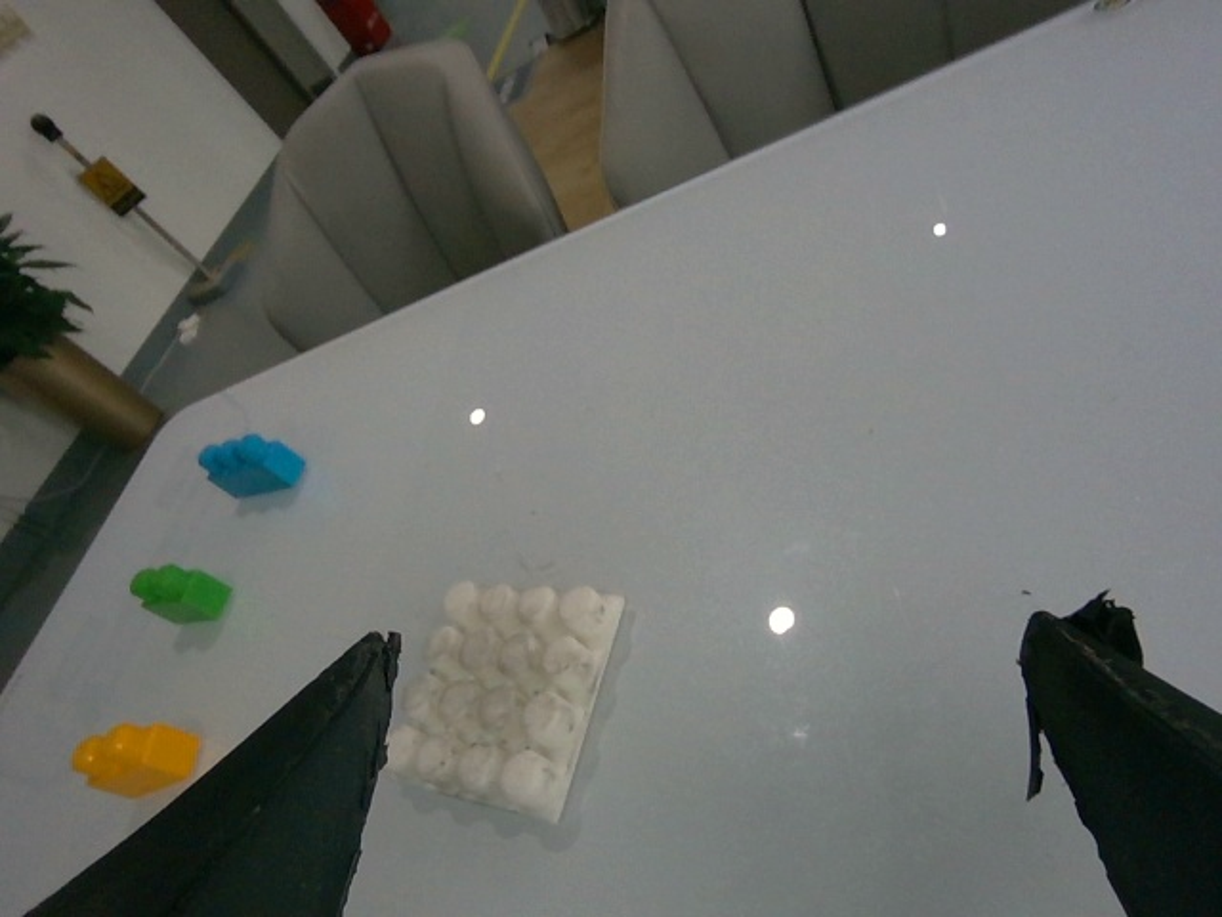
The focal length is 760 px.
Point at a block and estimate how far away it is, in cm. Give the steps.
Pixel: (249, 467)
Edge pixels: (209, 474), (299, 454)
Span in pixels = sqrt((299 - 209)**2 + (474 - 454)**2) = 92 px
Real span ~ 9.1 cm
Distance = focal length * real span / span in pixels = 760 * 9.1 / 92 = 75.2 cm
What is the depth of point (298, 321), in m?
1.06
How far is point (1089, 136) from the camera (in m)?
0.51
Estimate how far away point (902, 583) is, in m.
0.39
